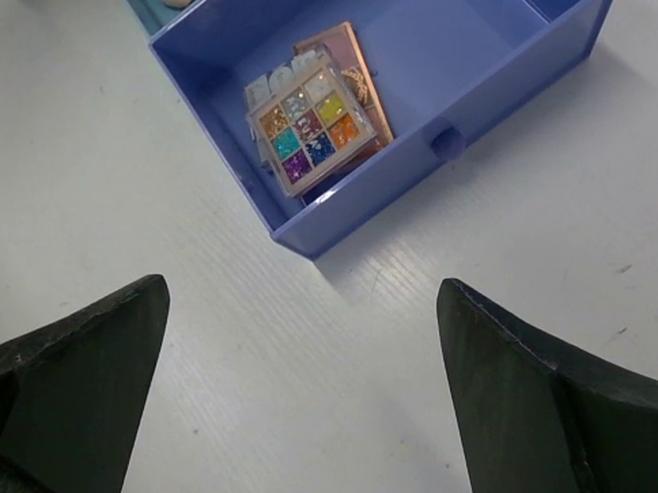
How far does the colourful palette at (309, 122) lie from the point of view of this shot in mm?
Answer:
343mm
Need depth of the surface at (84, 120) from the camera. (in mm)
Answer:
435mm
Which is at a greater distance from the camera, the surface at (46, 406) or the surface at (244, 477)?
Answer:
The surface at (244, 477)
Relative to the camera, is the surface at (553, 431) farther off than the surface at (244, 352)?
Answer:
No
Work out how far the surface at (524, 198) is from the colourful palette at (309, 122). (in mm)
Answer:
143mm
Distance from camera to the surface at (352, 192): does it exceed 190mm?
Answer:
Yes
